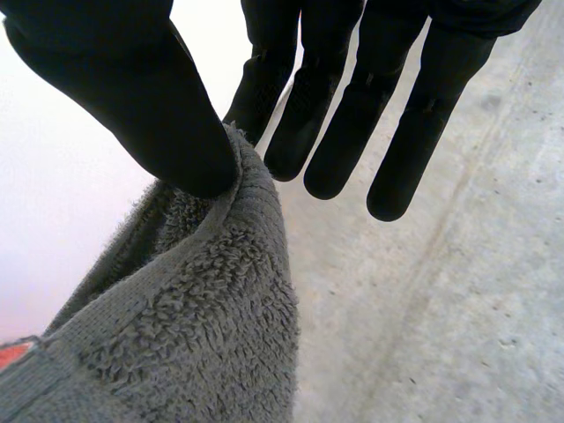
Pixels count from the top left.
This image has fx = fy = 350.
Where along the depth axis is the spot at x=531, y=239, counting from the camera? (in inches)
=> 25.4
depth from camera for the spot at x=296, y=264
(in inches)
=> 32.2
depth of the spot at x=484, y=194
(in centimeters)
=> 71.1
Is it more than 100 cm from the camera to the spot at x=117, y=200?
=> no
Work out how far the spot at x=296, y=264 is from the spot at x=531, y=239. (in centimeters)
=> 47.2
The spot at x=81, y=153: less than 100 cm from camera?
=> yes
